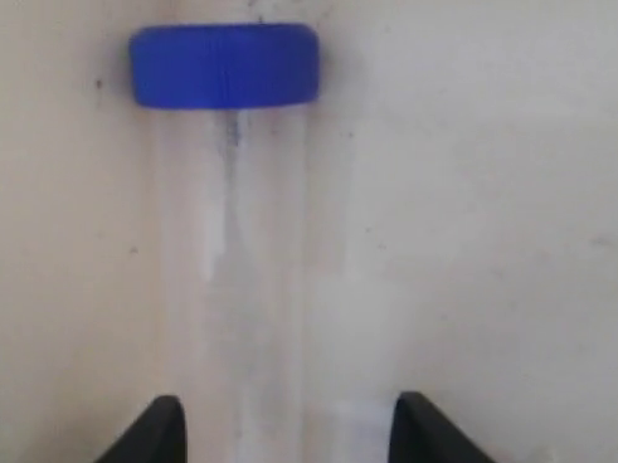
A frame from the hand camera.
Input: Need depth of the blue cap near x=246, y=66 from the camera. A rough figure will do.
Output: 10 centimetres.
